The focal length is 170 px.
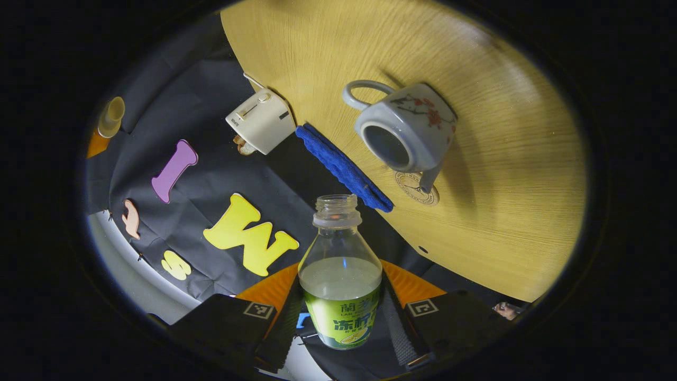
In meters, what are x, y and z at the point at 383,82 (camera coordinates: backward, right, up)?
(-0.113, 0.039, 0.110)

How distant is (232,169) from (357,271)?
61.4 centimetres

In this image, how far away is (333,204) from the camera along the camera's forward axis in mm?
103

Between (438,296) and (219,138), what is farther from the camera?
(219,138)

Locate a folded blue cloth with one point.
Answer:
[344, 166]

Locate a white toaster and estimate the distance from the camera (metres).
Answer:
(260, 120), 0.344 metres

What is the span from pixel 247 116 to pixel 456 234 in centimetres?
53.8

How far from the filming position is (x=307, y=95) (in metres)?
0.252

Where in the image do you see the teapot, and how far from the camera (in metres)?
(405, 129), 0.070 metres

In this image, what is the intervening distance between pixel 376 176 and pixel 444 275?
0.769 m

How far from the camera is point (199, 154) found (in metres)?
0.472

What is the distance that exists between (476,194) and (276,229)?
0.613 meters

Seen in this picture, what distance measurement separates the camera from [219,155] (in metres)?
0.507

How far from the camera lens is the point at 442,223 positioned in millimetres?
260

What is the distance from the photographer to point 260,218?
1.898 feet

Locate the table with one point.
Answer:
[502, 158]

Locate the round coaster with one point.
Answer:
(416, 187)

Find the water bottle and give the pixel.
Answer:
(341, 280)

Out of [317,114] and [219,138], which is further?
[219,138]

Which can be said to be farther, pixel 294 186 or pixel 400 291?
pixel 294 186

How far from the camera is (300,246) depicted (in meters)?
0.615

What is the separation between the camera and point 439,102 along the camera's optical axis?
7.6cm

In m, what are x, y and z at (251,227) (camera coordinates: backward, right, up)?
(-0.576, -0.333, -0.144)
